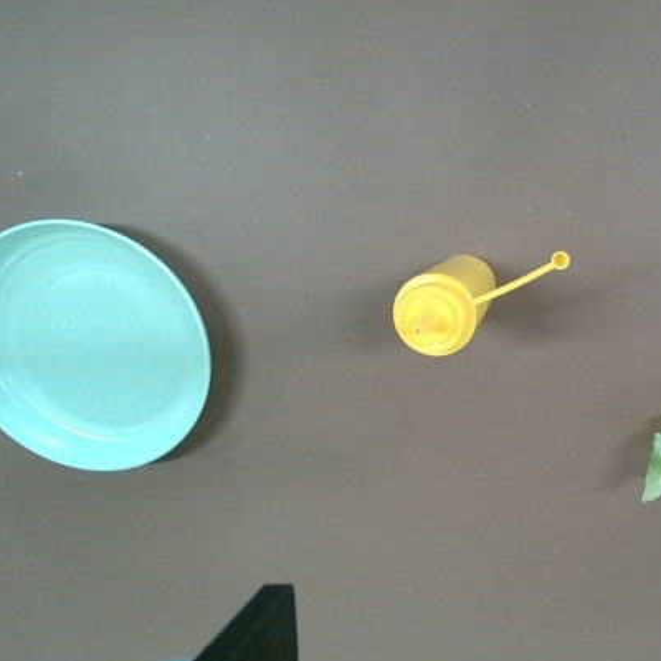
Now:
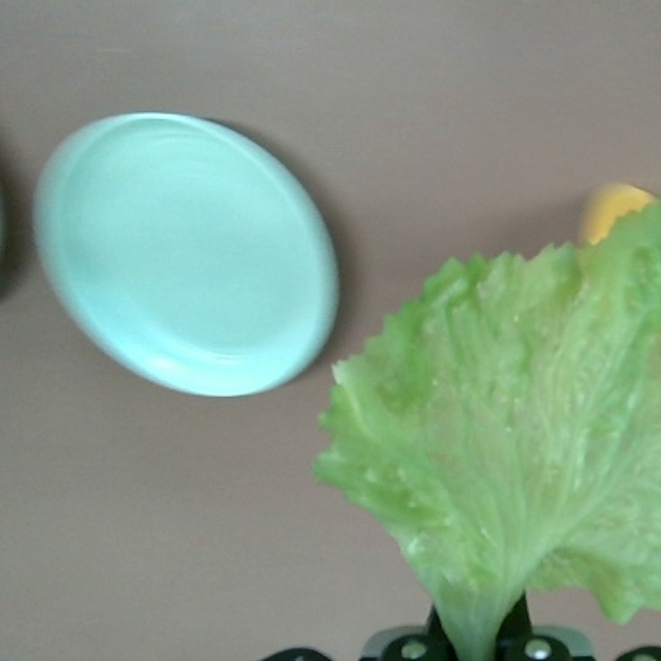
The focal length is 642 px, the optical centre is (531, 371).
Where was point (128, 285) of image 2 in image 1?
[23, 373]
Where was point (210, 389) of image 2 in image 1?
[98, 465]
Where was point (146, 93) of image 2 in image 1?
[45, 206]
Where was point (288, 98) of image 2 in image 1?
[168, 203]
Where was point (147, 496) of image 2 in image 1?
[38, 586]
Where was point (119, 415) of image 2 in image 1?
[13, 503]
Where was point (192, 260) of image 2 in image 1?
[84, 347]
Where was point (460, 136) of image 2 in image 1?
[314, 226]
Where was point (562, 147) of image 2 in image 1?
[400, 230]
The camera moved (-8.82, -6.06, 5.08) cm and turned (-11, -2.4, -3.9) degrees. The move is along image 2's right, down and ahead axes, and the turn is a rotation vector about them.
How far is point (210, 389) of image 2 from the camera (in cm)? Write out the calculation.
Same point in image 1: (98, 465)
Lens distortion: small
Without the rotation = (98, 465) rotated by (11, 2.4, 3.9) degrees = (137, 313)
Parallax in y = 313 − 389 = -76 px
Pixels from centre = 313 − 371 = -58 px
Depth = (focal length × move down − pixels from centre × move ahead) / parallax = (642 × (-6.06) − (-58) × 5.08) / (-76) = (-3890.52 − (-294.64)) / (-76) = -3595.88 / (-76) = 47.3 cm
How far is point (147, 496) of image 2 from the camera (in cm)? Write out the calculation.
Same point in image 1: (38, 586)
Lens distortion: small
Without the rotation = (38, 586) rotated by (11, 2.4, 3.9) degrees = (89, 421)
Parallax in y = 421 − 496 = -75 px
Pixels from centre = 421 − 371 = 50 px
Depth = (focal length × move down − pixels from centre × move ahead) / parallax = (642 × (-6.06) − 50 × 5.08) / (-75) = (-3890.52 − 254) / (-75) = -4144.52 / (-75) = 55.3 cm
